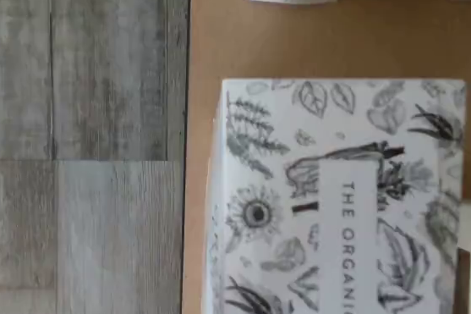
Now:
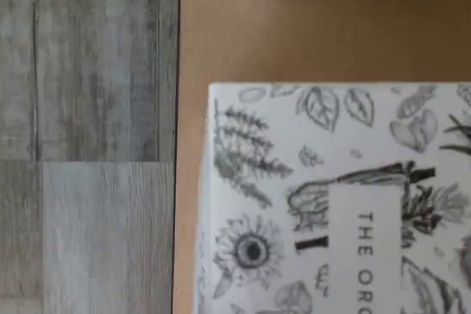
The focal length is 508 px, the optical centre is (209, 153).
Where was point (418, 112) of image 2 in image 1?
[390, 102]
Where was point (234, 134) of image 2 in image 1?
[243, 120]
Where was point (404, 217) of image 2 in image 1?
[379, 186]
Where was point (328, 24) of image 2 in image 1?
[324, 33]
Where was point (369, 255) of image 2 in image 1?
[351, 216]
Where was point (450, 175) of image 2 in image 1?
[416, 152]
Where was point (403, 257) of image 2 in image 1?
[379, 218]
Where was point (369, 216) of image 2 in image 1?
[351, 185]
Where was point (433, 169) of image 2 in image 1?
[402, 148]
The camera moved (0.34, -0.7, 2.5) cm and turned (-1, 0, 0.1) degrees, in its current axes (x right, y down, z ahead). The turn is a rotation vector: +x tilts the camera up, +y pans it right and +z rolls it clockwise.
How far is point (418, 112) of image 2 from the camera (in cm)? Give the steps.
Match in image 1: (390, 102)
Lens distortion: small
Without the rotation = (390, 102) rotated by (1, 0, -0.1) degrees = (390, 93)
Shift in x = 390 - 418 = -28 px
Pixels from centre = 390 - 209 = 181 px
Depth = (focal length * move right - pixels from centre * move ahead) / shift = (508 * 0.34 - 181 * 2.5) / (-28) = (172.72 - 452.5) / (-28) = -279.78 / (-28) = 10.0 cm
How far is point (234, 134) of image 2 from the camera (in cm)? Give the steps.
Match in image 1: (243, 120)
Lens distortion: small
Without the rotation = (243, 120) rotated by (1, 0, -0.1) degrees = (243, 111)
Shift in y = 111 - 134 = -23 px
Pixels from centre = 111 - 153 = -42 px
Depth = (focal length * move down - pixels from centre * move ahead) / shift = (508 * (-0.7) - (-42) * 2.5) / (-23) = (-355.6 - (-105)) / (-23) = -250.6 / (-23) = 10.9 cm
